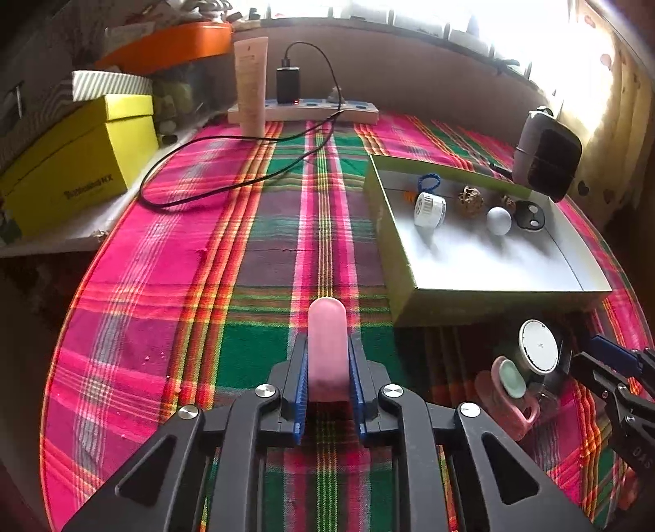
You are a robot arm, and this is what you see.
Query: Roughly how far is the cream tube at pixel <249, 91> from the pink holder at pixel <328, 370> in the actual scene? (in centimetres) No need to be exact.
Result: 32
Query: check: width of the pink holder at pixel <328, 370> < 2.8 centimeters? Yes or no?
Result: Yes.
